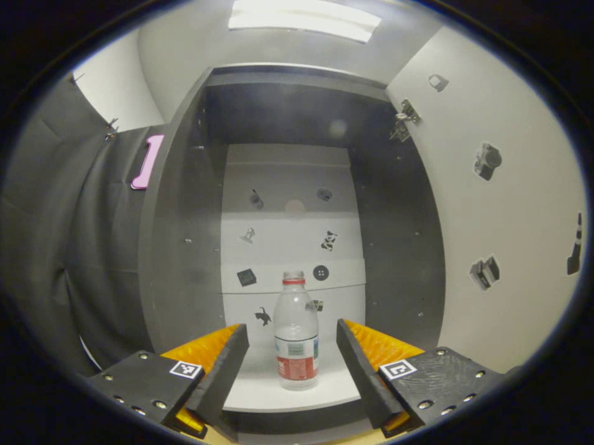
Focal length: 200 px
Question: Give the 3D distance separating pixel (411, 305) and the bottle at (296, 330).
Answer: 233 mm

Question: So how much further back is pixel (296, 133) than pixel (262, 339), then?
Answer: 108 mm

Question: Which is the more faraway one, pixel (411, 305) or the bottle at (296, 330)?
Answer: Pixel (411, 305)

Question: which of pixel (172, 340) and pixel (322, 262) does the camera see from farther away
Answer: Pixel (322, 262)

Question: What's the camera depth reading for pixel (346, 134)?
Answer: 508 mm

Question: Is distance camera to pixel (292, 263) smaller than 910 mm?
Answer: Yes

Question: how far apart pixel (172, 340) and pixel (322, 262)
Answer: 391 mm

